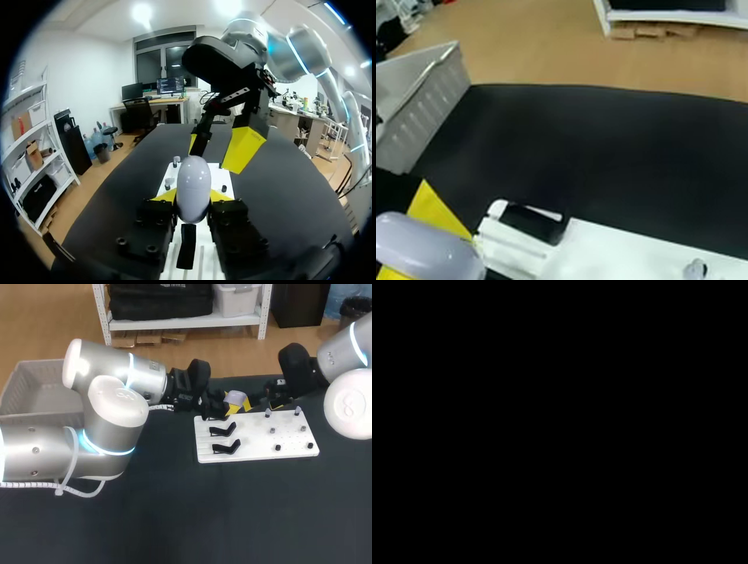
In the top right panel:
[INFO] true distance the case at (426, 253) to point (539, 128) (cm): 26.4
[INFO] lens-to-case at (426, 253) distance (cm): 10.2
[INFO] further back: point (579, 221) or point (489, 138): point (489, 138)
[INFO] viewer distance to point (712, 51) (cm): 156.9
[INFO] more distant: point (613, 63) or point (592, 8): point (592, 8)
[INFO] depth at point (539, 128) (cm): 35.9
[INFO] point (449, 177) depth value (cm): 35.3
